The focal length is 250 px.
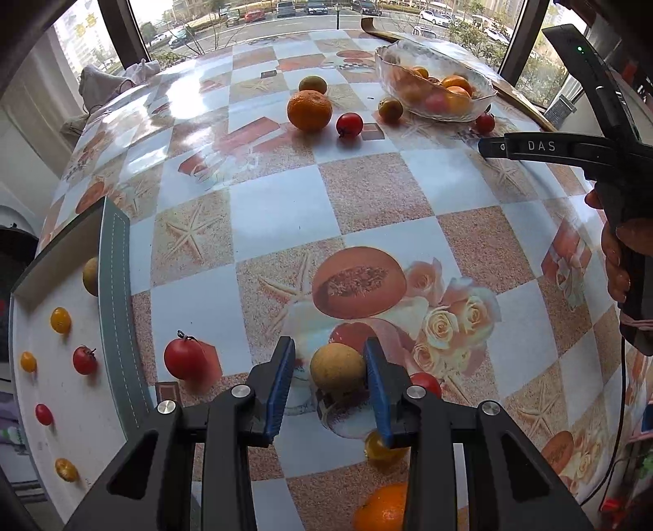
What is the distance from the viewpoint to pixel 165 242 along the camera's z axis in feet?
0.490

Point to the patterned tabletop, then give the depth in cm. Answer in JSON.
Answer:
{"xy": [285, 213], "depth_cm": 15.5}

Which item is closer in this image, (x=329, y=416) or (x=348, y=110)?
(x=329, y=416)

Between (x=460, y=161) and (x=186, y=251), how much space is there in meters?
0.221

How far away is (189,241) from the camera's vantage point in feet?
0.490

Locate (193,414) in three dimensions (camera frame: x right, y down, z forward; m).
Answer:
(-0.045, 0.045, 0.066)

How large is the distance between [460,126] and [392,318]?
0.209 m

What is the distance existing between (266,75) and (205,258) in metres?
0.254

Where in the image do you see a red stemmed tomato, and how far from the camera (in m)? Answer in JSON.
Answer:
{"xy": [185, 358], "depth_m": 0.109}

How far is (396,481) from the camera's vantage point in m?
0.101

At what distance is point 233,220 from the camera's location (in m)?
0.154

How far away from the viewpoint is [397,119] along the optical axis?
0.186 meters

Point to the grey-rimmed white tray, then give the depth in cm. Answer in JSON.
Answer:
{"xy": [116, 294], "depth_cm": 11.6}

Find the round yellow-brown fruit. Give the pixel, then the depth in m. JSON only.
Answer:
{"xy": [338, 366], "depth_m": 0.103}

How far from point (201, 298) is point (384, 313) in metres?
0.106

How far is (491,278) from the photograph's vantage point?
13.9 cm

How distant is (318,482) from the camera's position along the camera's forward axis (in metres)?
0.102

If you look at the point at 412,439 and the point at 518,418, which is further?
the point at 518,418

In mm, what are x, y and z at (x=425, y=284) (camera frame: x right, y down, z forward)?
(56, 3, 139)

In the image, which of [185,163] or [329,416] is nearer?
[329,416]

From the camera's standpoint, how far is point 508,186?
0.167 metres
